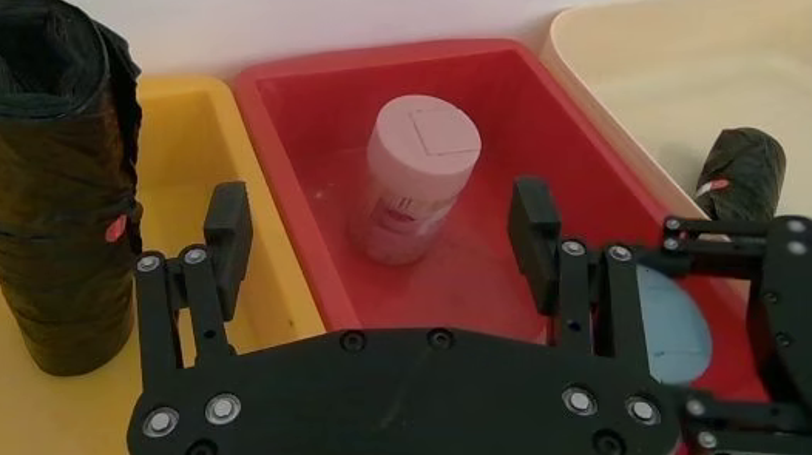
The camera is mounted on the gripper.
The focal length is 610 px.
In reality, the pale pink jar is 4.5 cm wide.
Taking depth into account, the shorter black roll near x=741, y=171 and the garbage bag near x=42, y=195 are 41.4 cm apart.
